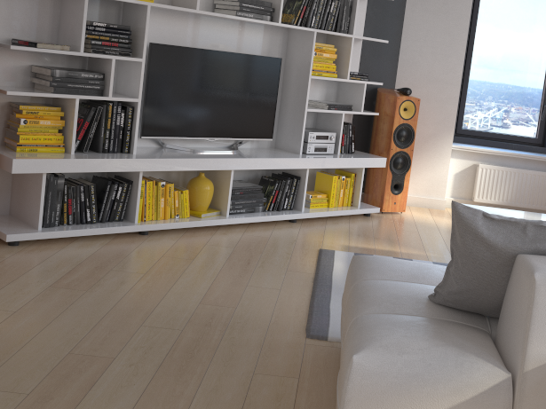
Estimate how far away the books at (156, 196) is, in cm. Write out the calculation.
Endpoints: (156, 178), (154, 220)
Actual size ≈ 27.2 cm
Size in the image = √((156 − 154)² + (220 − 178)²) = 42 px
Focal length ≈ 790 px
Distance from the camera = focal length × actual size ÷ size in the image = 790 × 27.2 ÷ 42 = 511.6 cm
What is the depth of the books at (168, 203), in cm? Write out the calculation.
Endpoints: (169, 182), (168, 219)
Actual size ≈ 24.1 cm
Size in the image = √((169 − 168)² + (219 − 182)²) = 37 px
Distance from the camera = focal length × actual size ÷ size in the image = 790 × 24.1 ÷ 37 = 514.6 cm
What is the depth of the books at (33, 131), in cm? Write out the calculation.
Endpoints: (4, 130), (62, 131)
Actual size ≈ 34.2 cm
Size in the image = √((62 − 4)² + (131 − 130)²) = 58 px
Distance from the camera = focal length × actual size ÷ size in the image = 790 × 34.2 ÷ 58 = 465.8 cm
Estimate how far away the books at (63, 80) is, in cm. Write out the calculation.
Endpoints: (31, 77), (104, 84)
Actual size ≈ 43.5 cm
Size in the image = √((104 − 31)² + (84 − 77)²) = 73 px
Distance from the camera = focal length × actual size ÷ size in the image = 790 × 43.5 ÷ 73 = 470.8 cm
